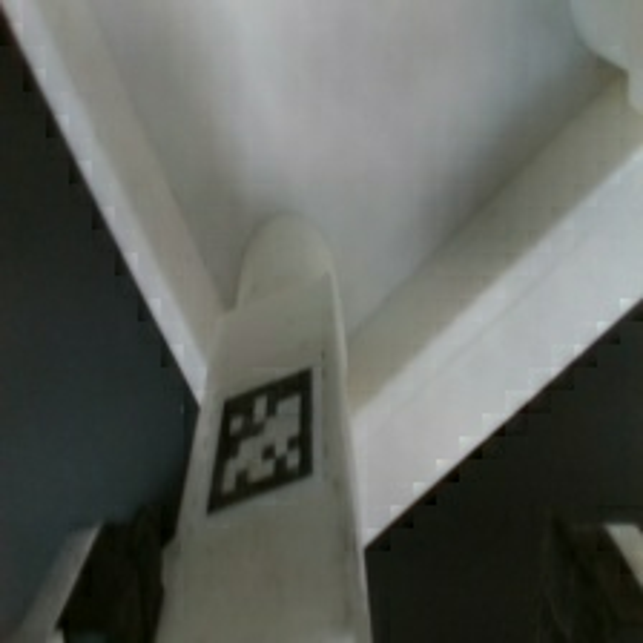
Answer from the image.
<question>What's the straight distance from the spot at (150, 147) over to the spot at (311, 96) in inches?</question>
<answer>1.9 inches</answer>
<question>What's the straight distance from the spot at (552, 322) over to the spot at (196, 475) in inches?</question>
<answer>3.9 inches</answer>
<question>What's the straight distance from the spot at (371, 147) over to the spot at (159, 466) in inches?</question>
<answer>4.0 inches</answer>
